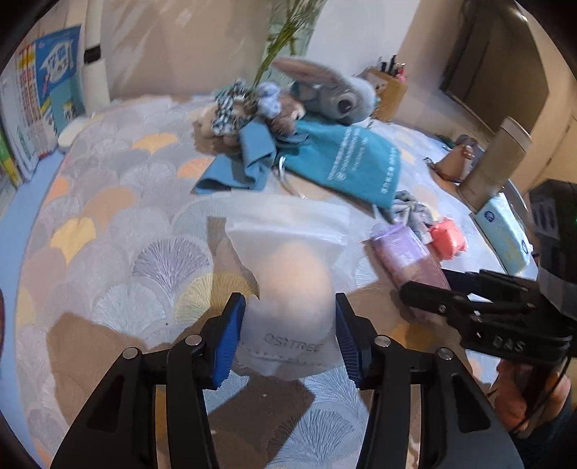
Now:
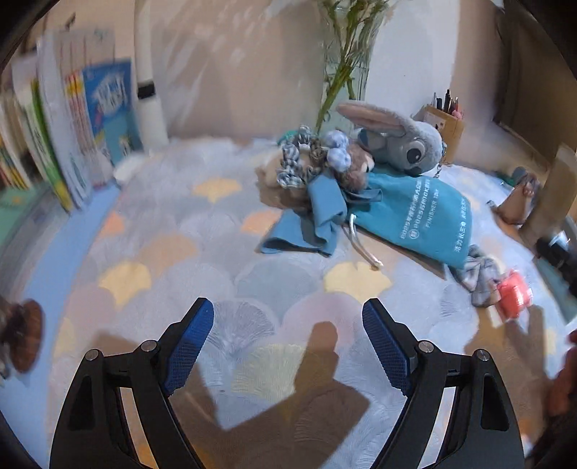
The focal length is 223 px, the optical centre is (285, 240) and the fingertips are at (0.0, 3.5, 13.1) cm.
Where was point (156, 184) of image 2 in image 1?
[98, 143]
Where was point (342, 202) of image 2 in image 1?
[271, 145]
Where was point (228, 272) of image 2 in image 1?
[165, 214]
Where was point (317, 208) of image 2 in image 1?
[246, 150]
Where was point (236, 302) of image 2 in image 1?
[173, 239]
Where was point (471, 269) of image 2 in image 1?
[401, 211]
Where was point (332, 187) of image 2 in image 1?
[261, 132]
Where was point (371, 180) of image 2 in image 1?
[301, 126]
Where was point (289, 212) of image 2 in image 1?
[221, 156]
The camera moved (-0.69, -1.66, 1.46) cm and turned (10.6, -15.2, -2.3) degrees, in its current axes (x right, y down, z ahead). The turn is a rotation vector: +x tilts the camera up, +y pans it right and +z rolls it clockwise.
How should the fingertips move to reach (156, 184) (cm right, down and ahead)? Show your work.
Match in image 1: (98, 143)
Lens distortion: too large to triangulate
Depth by eye ~ 23.2 cm
Right of the camera ~ -15.7 cm
Down from the camera ~ -6.8 cm
Offset = (right, down, depth) - fingertips = (-15.7, -6.8, 23.2) - (0.0, 3.5, 13.1) = (-15.7, -10.3, 10.1) cm
Is that point where the fingertips would close? no
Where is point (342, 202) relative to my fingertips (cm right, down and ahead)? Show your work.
Match in image 1: (271, 145)
Lens distortion: too large to triangulate
Depth by eye ~ 17.9 cm
Right of the camera ~ 4.7 cm
Down from the camera ~ -3.2 cm
Offset = (right, down, depth) - fingertips = (4.7, -3.2, 17.9) - (0.0, 3.5, 13.1) = (4.7, -6.7, 4.8) cm
Is that point where the fingertips would close? no
